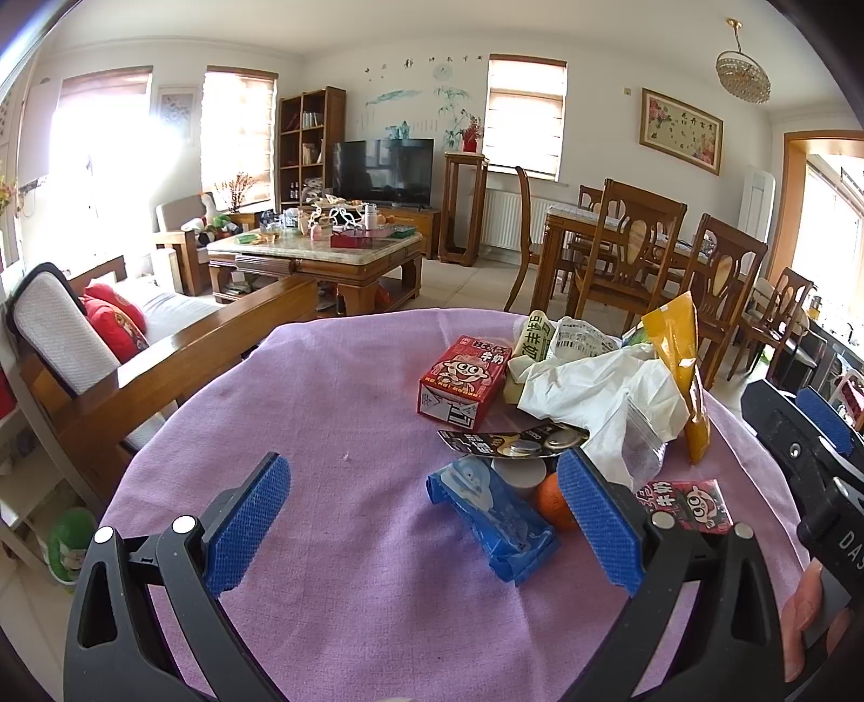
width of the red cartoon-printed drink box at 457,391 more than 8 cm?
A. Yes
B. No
B.
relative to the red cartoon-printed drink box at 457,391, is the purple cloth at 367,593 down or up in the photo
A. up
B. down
B.
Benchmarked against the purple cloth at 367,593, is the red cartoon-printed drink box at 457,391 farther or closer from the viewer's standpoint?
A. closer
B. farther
B.
